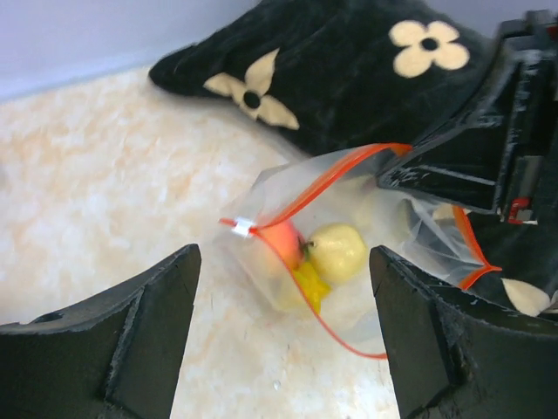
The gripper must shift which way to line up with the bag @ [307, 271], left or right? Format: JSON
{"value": "right"}

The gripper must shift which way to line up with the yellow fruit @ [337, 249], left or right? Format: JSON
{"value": "right"}

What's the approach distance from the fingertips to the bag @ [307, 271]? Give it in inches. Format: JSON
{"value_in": 4.3}

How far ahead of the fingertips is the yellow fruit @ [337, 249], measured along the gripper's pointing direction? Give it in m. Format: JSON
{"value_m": 0.134}

